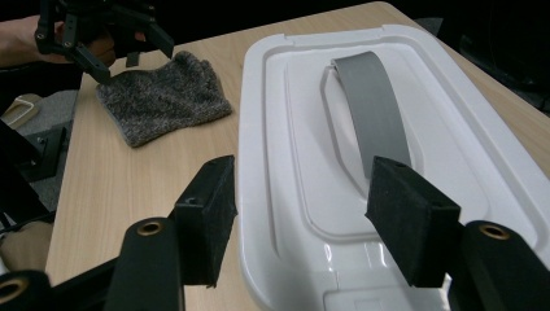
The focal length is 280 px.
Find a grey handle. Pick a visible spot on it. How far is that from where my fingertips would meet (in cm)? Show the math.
Where the fingertips would meet: pixel (297, 172), depth ≈ 11.2 cm
Grey handle: pixel (372, 113), depth ≈ 15.1 cm
Ahead = object depth − fingertip depth = 15.1 − 11.2 = 3.9 cm
Right of the fingertips ≈ 4.4 cm
Down from the fingertips ≈ -2.9 cm
Total distance = √(ahead² + right² + down²) = √(3.9² + 4.4² + (-2.9)²) = 6.6 cm
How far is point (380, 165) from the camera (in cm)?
9.3
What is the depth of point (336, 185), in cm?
16.0
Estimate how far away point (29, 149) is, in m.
1.198
